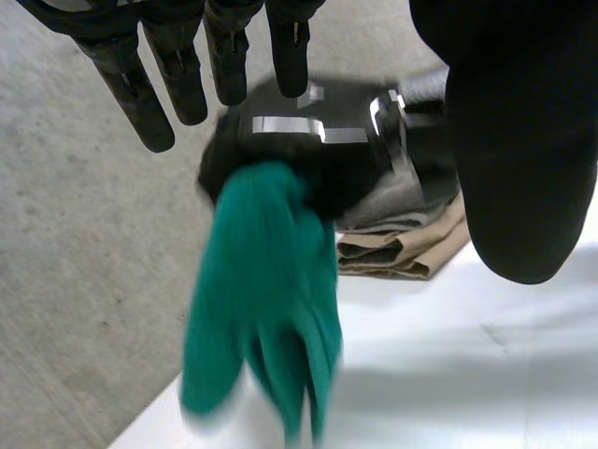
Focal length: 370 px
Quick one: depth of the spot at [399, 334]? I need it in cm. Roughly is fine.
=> ~44 centimetres
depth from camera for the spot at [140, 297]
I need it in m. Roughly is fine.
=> ~0.62 metres
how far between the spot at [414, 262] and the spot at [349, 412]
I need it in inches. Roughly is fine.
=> ~10 inches
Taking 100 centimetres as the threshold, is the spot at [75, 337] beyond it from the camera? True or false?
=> false
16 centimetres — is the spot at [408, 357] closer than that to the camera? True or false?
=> false
